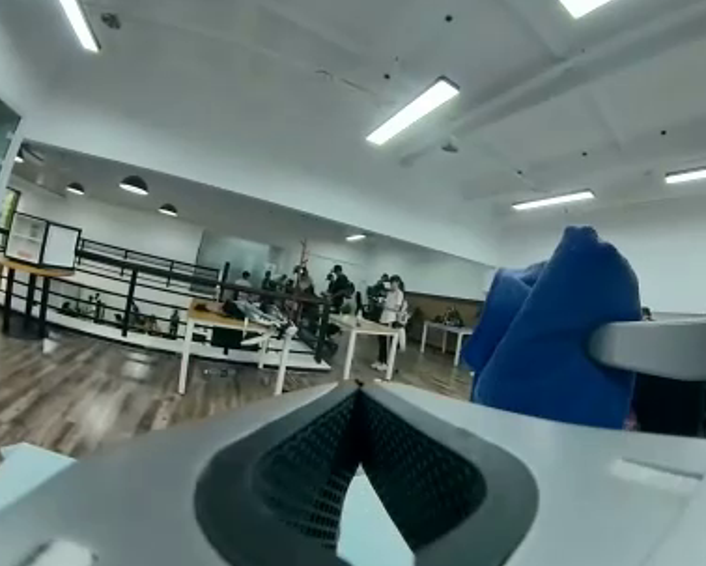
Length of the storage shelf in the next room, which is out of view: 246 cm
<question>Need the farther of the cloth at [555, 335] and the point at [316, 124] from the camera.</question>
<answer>the point at [316, 124]</answer>
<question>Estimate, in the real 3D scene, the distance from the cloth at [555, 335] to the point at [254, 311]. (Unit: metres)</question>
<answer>~2.66m</answer>
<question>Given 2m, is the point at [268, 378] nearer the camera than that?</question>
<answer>no</answer>
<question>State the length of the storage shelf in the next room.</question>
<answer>246 cm</answer>
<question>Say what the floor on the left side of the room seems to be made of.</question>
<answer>The floor seems to be made of wood or wood-look planks.</answer>
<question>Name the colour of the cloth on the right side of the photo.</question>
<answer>The cloth is blue.</answer>
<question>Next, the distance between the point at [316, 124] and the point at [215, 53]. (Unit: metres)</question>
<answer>~1.64m</answer>
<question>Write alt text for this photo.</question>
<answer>A tilted wide-angle view of a bright indoor space with a blue cloth on the right, white-legged tables, black railings and people in the background.</answer>
